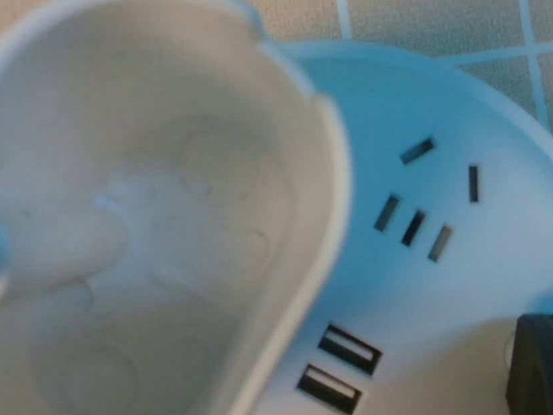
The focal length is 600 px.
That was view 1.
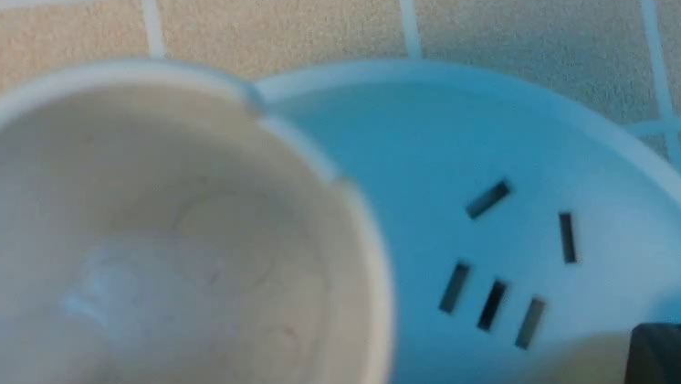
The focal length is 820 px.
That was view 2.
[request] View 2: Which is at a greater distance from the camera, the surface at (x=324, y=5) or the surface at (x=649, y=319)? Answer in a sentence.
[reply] That would be the surface at (x=324, y=5).
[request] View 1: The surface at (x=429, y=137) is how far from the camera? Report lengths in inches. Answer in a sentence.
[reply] The depth is 4.6 inches.
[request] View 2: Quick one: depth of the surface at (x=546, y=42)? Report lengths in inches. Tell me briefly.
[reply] Around 6.1 inches.
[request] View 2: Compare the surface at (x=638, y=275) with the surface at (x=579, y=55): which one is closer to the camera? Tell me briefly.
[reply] Going with the surface at (x=638, y=275).
